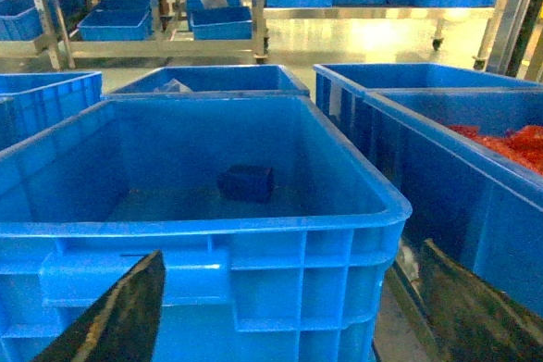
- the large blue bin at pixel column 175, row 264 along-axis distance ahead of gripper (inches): 3.1
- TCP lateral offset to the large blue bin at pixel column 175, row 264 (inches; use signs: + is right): -2.1
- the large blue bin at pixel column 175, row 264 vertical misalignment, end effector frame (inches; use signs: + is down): 2.8
